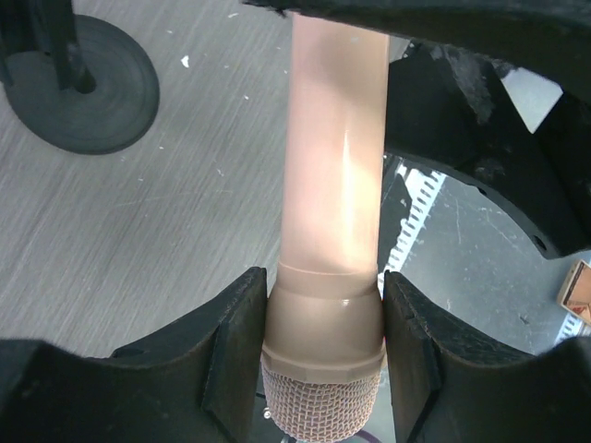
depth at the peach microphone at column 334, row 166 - 12.2 cm
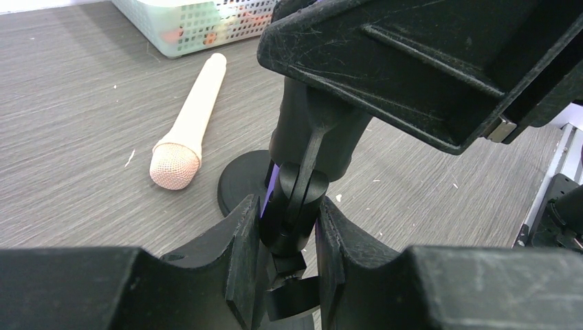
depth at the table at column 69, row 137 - 32.4 cm
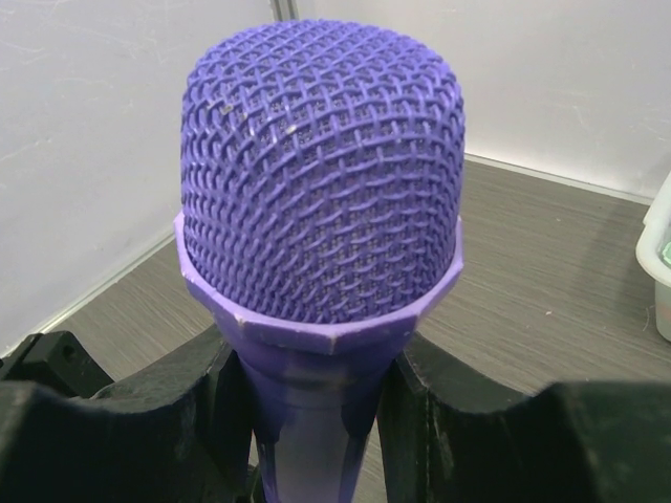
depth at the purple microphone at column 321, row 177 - 6.3 cm
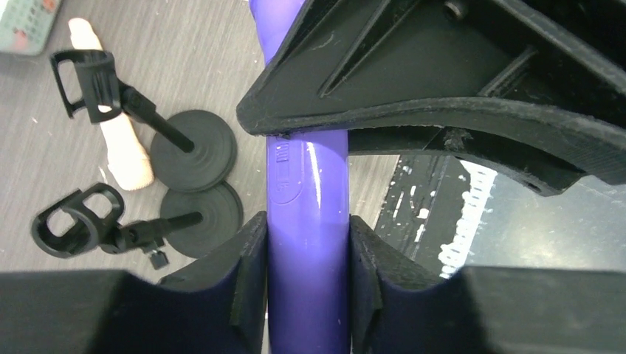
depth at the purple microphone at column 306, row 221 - 11.4 cm
